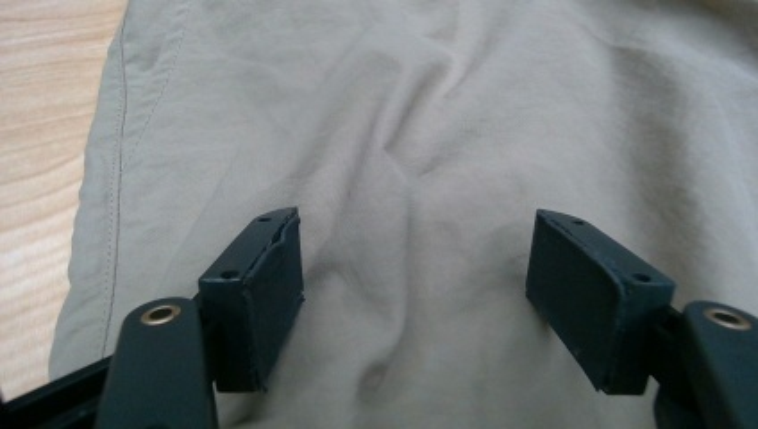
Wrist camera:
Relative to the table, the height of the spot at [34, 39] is 0 mm.
